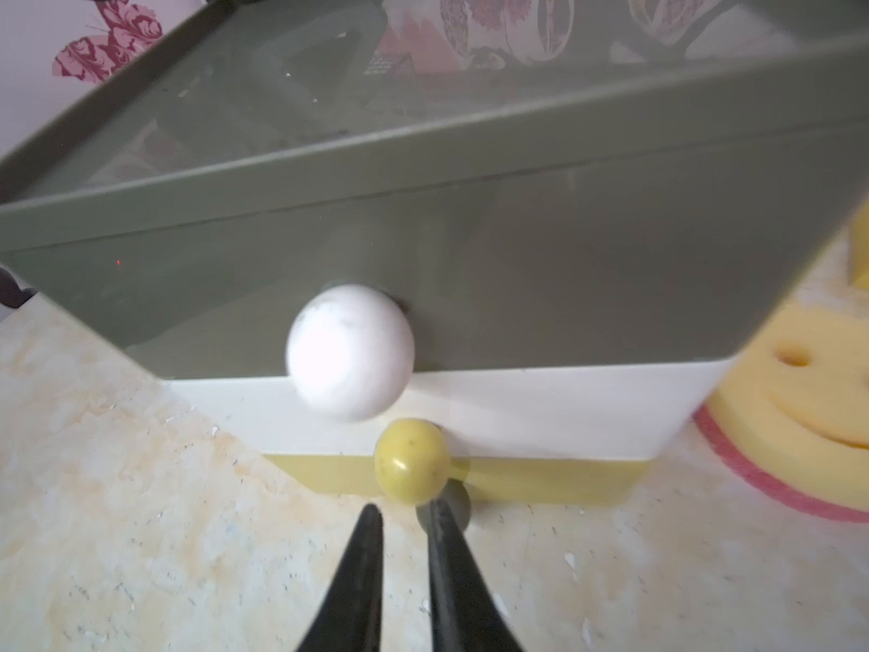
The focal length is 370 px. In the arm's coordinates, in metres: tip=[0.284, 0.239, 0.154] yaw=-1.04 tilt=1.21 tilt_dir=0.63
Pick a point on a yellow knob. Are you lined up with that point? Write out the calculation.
Yellow knob: pixel (411, 468)
Going straight down, the gripper lands at: (472, 601)
Offset right in the image ≈ -0.004 m
Offset up in the image ≈ 0.022 m
Image right, in the arm's axes = (cos(yaw), sin(yaw)) = (cos(-1.04), sin(-1.04)) = (0.506, -0.862)
Image up, in the arm's axes = (-sin(yaw), cos(yaw)) = (0.862, 0.506)
Move = offset right × image right + offset up × image up = -0.004 × (0.506, -0.862) + 0.022 × (0.862, 0.506) = (0.017, 0.015) m
Target = tip + move = (0.284, 0.239) + (0.017, 0.015) = (0.301, 0.254) m
Length of the move = √(0.017² + 0.015²) = 0.023 m
Lined up (within 0.02 m)? 0.023 ≥ 0.02, so no
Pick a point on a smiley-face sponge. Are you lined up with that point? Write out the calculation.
Smiley-face sponge: pixel (832, 417)
Going straight down, the gripper lands at: (472, 601)
Offset right in the image ≈ 0.183 m
Offset up in the image ≈ 0.061 m
Image right, in the arm's axes = (cos(yaw), sin(yaw)) = (cos(-1.04), sin(-1.04)) = (0.506, -0.862)
Image up, in the arm's axes = (-sin(yaw), cos(yaw)) = (0.862, 0.506)
Move = offset right × image right + offset up × image up = 0.183 × (0.506, -0.862) + 0.061 × (0.862, 0.506) = (0.145, -0.127) m
Target = tip + move = (0.284, 0.239) + (0.145, -0.127) = (0.429, 0.112) m
Length of the move = √(0.145² + (-0.127)²) = 0.193 m
Lined up (within 0.02 m)? 0.193 ≥ 0.02, so no
